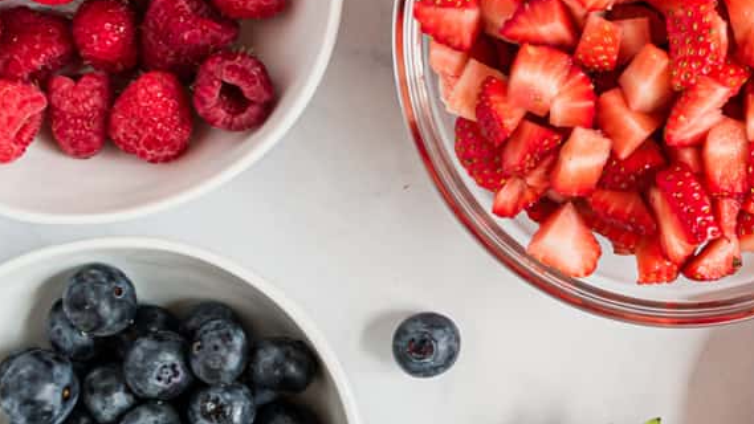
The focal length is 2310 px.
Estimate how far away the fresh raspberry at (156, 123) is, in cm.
57.3
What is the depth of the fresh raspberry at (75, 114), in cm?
57.5
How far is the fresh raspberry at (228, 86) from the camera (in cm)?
57.4
